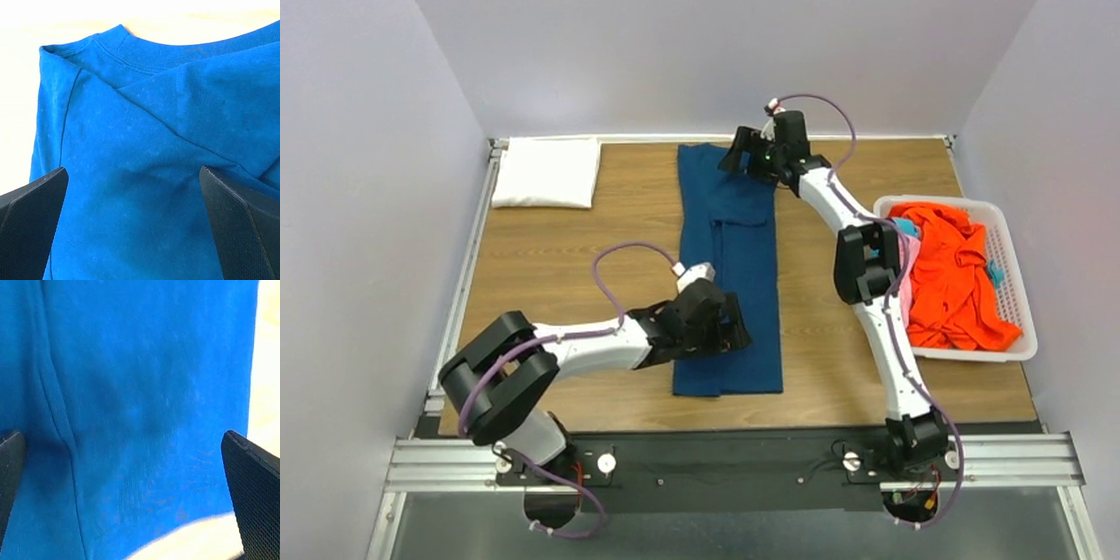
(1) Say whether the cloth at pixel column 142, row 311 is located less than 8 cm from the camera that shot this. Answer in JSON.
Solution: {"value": false}
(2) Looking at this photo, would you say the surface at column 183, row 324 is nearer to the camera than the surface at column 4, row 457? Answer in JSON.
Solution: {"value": false}
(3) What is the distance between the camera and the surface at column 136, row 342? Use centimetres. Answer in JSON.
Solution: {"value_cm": 16.2}
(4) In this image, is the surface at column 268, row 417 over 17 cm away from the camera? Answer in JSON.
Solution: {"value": true}
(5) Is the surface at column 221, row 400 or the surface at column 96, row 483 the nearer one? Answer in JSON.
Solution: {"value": "surface at column 96, row 483"}
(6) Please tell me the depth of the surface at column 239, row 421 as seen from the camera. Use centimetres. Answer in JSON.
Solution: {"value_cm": 22.3}
